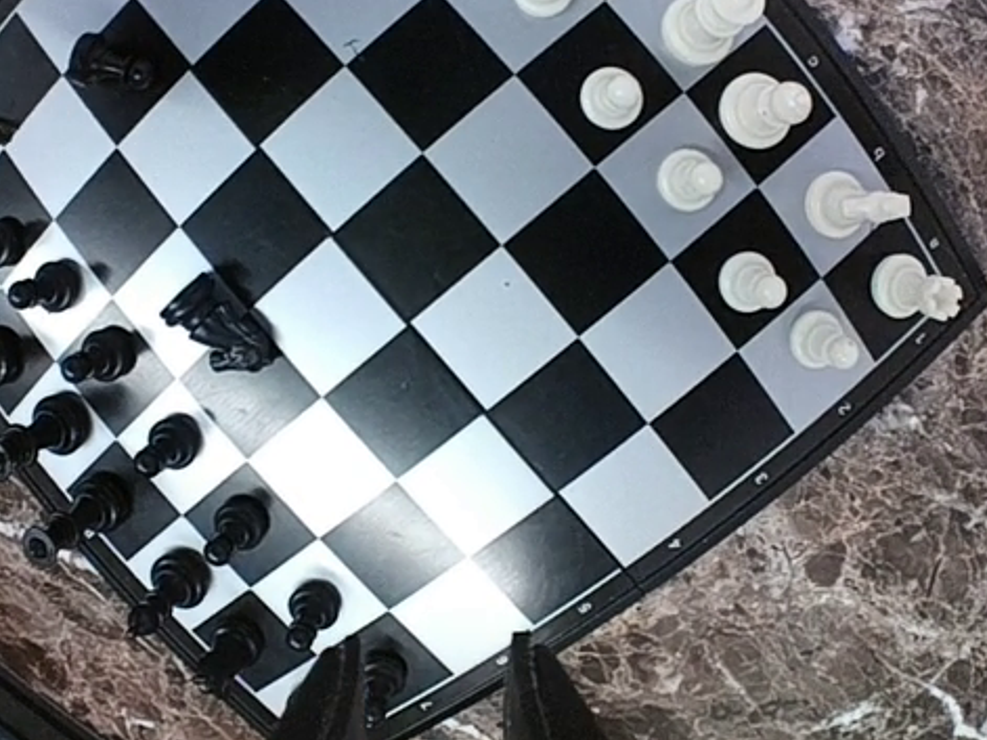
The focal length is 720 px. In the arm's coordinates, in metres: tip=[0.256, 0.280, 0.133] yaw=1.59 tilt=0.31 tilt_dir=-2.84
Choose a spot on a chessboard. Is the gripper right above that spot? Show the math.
Chessboard: pixel (516, 414)
Going straight down, the gripper lands at: (471, 446)
Error right in the picture ≈ 0.012 m
Error up in the picture ≈ 0.010 m
Picture right, in the arm's axes = (cos(yaw), sin(yaw)) = (cos(1.59), sin(1.59)) = (-0.019, 1.000)
Picture up, in the arm's axes = (-sin(yaw), cos(yaw)) = (-1.000, -0.019)
Move = error right × picture right + error up × picture up = 0.012 × (-0.019, 1.000) + 0.010 × (-1.000, -0.019) = (-0.010, 0.012) m
Target = tip + move = (0.256, 0.280) + (-0.010, 0.012) = (0.246, 0.292) m
Length of the move = √((-0.010)² + 0.012²) = 0.016 m
Lined up (within 0.02 m)? 0.016 < 0.02, so yes
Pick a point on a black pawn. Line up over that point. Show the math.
Black pawn: pixel (315, 604)
Going straight down, the gripper lands at: (471, 446)
Error right in the picture ≈ -0.046 m
Error up in the picture ≈ -0.051 m
Picture right, in the arm's axes = (cos(yaw), sin(yaw)) = (cos(1.59), sin(1.59)) = (-0.019, 1.000)
Picture up, in the arm's axes = (-sin(yaw), cos(yaw)) = (-1.000, -0.019)
Move = error right × picture right + error up × picture up = -0.046 × (-0.019, 1.000) + (-0.051) × (-1.000, -0.019) = (0.052, -0.045) m
Target = tip + move = (0.256, 0.280) + (0.052, -0.045) = (0.308, 0.235) m
Length of the move = √(0.052² + (-0.045)²) = 0.069 m
Lined up to begin with (within 0.02 m)? 0.069 ≥ 0.02, so no
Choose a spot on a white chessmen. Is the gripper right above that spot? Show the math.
White chessmen: pixel (726, 7)
Going straight down, the gripper lands at: (471, 446)
Error right in the picture ≈ 0.056 m
Error up in the picture ≈ 0.109 m
Picture right, in the arm's axes = (cos(yaw), sin(yaw)) = (cos(1.59), sin(1.59)) = (-0.019, 1.000)
Picture up, in the arm's axes = (-sin(yaw), cos(yaw)) = (-1.000, -0.019)
Move = error right × picture right + error up × picture up = 0.056 × (-0.019, 1.000) + 0.109 × (-1.000, -0.019) = (-0.110, 0.054) m
Target = tip + move = (0.256, 0.280) + (-0.110, 0.054) = (0.146, 0.334) m
Length of the move = √((-0.110)² + 0.054²) = 0.123 m
Lined up (within 0.02 m)? 0.123 ≥ 0.02, so no
